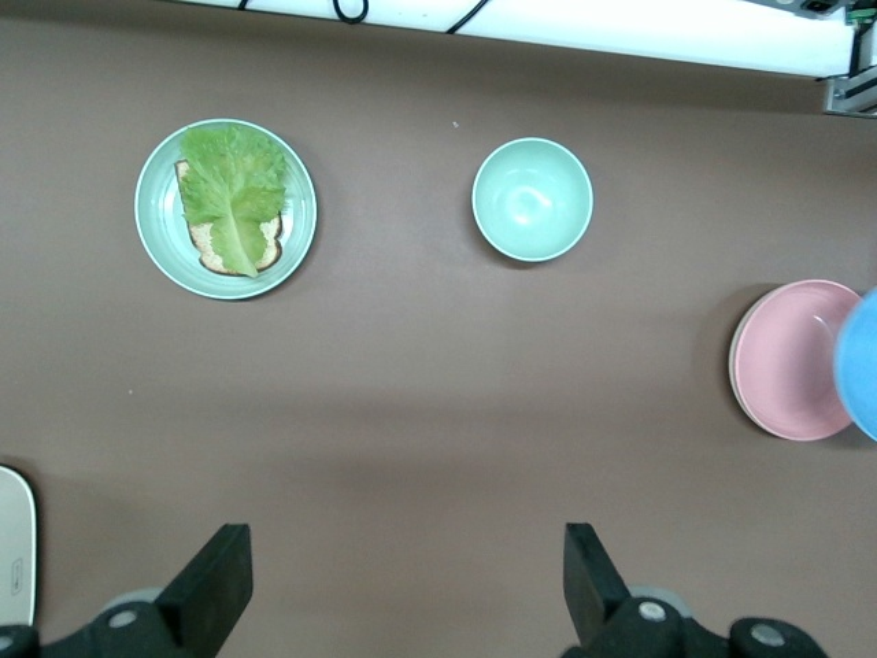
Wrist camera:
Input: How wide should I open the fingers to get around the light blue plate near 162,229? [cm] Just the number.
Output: 20.0
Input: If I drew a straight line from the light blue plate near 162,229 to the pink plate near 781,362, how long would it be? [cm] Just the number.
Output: 76.1
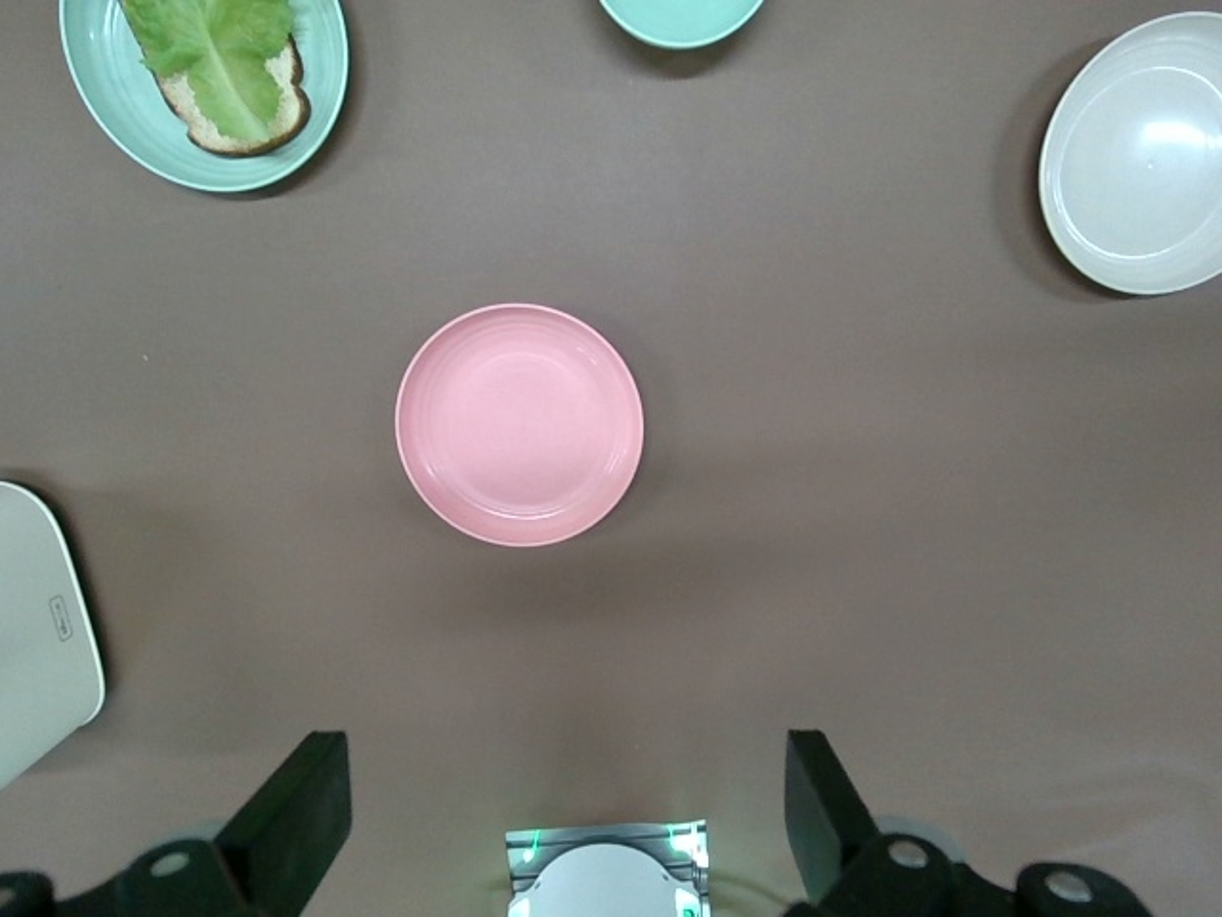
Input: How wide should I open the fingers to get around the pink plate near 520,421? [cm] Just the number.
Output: 19.7
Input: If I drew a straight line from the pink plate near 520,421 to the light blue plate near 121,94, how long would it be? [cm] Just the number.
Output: 37.7
